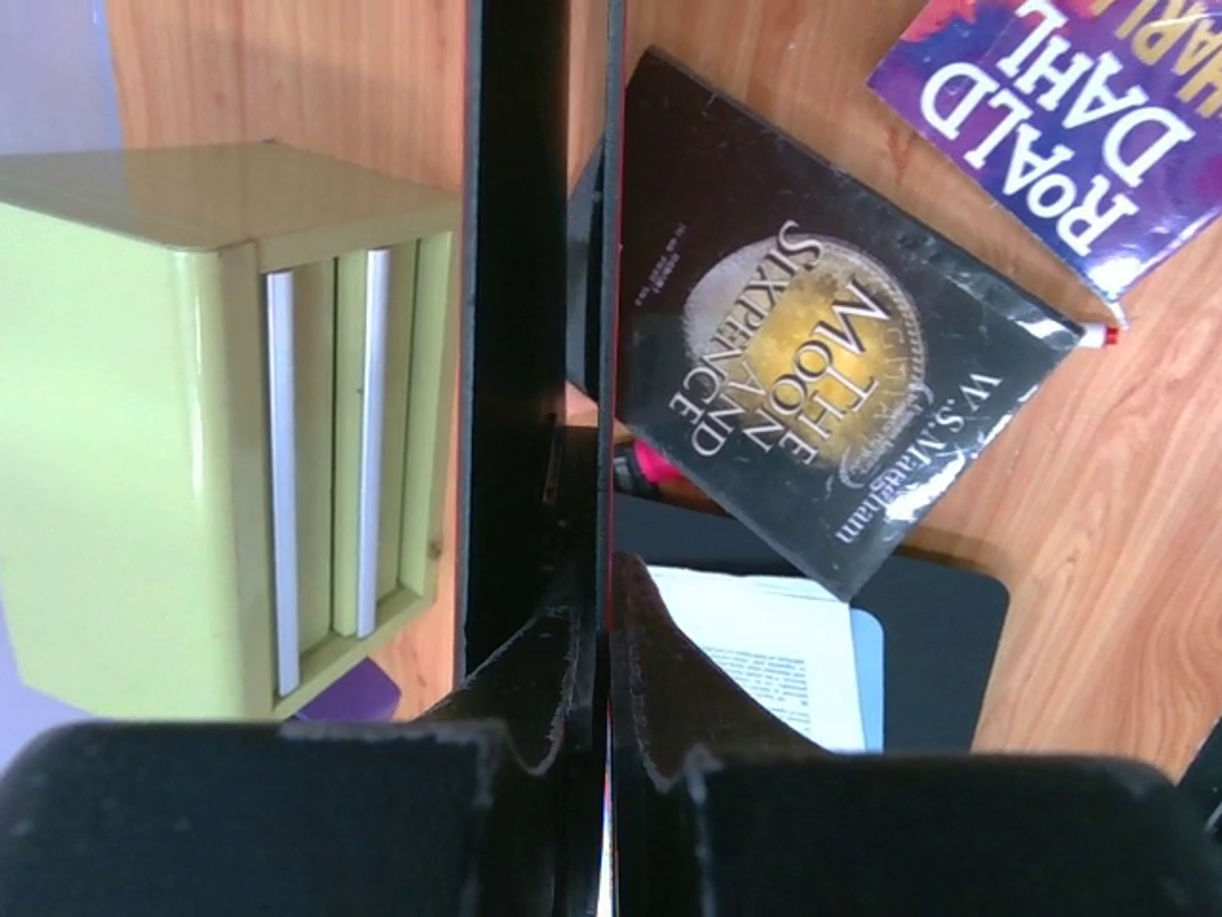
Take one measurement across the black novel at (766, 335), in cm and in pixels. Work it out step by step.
Real span ~ 14.9 cm
Edge pixels: (677, 467), (867, 188)
Apparent span = sqrt((867 - 677)**2 + (467 - 188)**2) = 338 px
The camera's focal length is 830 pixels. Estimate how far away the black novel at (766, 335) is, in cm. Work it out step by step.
Distance from the camera = focal length * real span / apparent span = 830 * 14.9 / 338 = 36.6 cm
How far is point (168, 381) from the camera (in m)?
0.327
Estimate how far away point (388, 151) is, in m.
0.458
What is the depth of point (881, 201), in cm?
33.0
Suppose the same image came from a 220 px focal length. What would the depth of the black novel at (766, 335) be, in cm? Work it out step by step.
Distance from the camera = focal length * real span / apparent span = 220 * 14.9 / 338 = 9.7 cm
